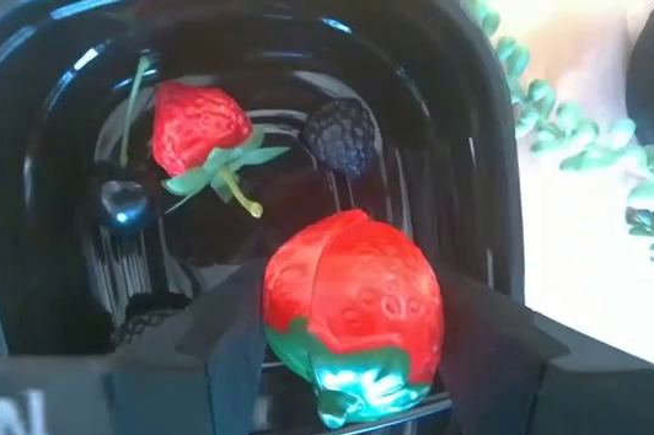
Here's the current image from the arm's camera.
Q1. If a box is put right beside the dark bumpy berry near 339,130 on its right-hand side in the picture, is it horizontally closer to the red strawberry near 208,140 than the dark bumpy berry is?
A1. no

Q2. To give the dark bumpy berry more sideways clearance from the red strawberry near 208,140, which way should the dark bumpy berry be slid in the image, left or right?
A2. right

